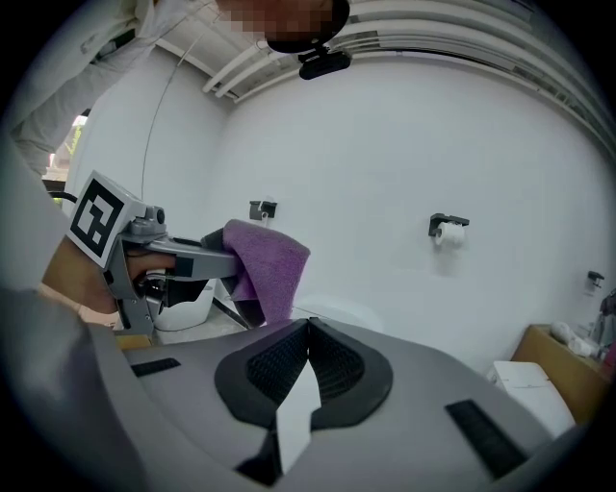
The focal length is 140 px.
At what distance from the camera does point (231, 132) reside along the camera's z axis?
4.136ft

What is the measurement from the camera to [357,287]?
0.760m

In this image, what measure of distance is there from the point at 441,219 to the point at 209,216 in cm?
186.3

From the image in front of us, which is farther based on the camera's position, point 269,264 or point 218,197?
point 218,197

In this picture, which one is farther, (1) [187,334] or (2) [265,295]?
(1) [187,334]

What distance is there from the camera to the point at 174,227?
122.5cm

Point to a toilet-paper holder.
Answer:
(449, 230)

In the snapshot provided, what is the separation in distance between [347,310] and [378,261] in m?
0.334

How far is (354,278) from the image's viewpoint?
767 millimetres

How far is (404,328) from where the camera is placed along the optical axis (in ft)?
2.127

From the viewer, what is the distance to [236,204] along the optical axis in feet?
3.811

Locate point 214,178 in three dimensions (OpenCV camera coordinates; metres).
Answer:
(-1.043, -0.768, 1.342)

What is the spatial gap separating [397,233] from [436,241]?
0.629 ft

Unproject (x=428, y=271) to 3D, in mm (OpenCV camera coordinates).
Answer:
(602, 119, 606)

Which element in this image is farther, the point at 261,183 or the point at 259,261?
the point at 261,183

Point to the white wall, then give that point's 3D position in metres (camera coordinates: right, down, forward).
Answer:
[385, 143], at (0.438, -0.600, 0.672)

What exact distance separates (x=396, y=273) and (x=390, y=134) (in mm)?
800

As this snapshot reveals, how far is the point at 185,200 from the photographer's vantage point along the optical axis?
1.286m

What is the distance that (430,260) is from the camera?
60.2 cm
